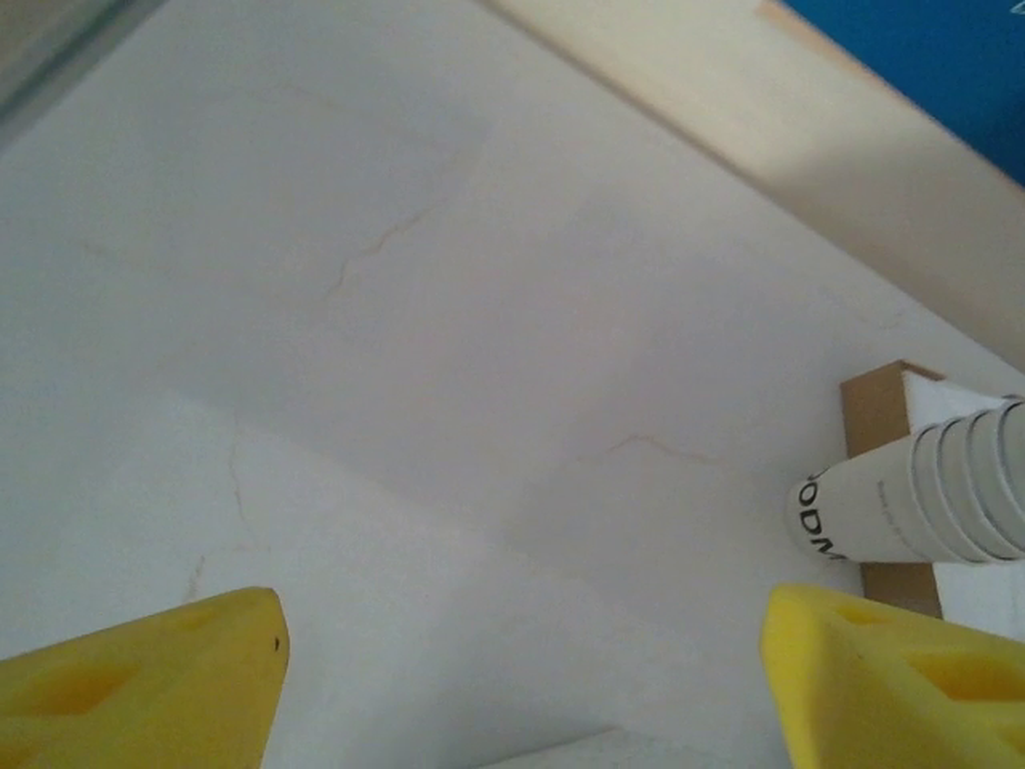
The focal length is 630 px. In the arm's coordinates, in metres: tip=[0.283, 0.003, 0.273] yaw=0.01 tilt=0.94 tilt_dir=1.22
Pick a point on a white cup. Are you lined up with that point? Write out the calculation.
White cup: at (856, 511)
Going straight down, the gripper lands at: (302, 644)
Gap right in the image ≈ 0.327 m
Gap up in the image ≈ 0.077 m
Image right, in the arm's axes = (cos(yaw), sin(yaw)) = (cos(0.01), sin(0.01)) = (1.000, 0.010)
Image up, in the arm's axes = (-sin(yaw), cos(yaw)) = (-0.010, 1.000)
Move = gap right * image right + gap up * image up = 0.327 * (1.000, 0.010) + 0.077 * (-0.010, 1.000) = (0.326, 0.080) m
Target = tip + move = (0.283, 0.003) + (0.326, 0.080) = (0.609, 0.083) m
Length of the move = sqrt(0.326^2 + 0.080^2) = 0.336 m
Lined up (within 0.02 m)? 0.336 >= 0.02, so no
